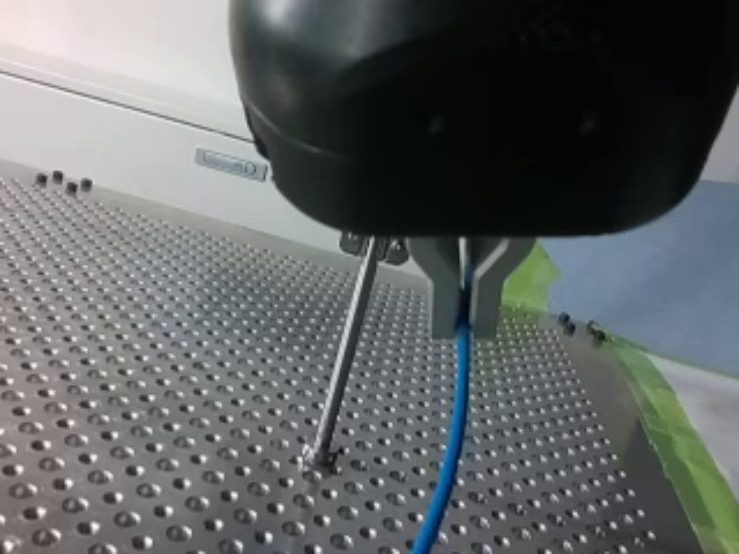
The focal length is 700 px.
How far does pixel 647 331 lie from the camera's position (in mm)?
872

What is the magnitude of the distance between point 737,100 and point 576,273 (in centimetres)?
57.2

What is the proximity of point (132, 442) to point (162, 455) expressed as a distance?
0.053 feet

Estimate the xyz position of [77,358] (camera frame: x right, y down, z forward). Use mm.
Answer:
(-152, 43, 376)

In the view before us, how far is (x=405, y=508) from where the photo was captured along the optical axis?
31.5cm

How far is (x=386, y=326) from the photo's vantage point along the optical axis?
1.800 ft

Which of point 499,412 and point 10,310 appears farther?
point 499,412

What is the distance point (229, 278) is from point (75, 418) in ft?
0.816

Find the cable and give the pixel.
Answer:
(458,400)

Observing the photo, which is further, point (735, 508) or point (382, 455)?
point (735, 508)

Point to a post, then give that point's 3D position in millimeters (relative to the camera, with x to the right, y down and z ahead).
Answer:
(345, 347), at (-11, 33, 323)

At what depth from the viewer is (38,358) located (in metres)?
0.366

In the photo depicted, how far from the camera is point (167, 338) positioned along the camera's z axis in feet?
1.398

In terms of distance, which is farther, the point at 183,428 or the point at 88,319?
the point at 88,319

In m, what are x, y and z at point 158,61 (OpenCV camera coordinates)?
(-0.403, -0.412, 1.386)

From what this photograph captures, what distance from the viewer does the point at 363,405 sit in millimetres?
405

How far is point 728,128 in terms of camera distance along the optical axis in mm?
1263

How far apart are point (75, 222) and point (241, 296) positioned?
6.72 inches

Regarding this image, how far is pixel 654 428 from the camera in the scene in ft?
1.597
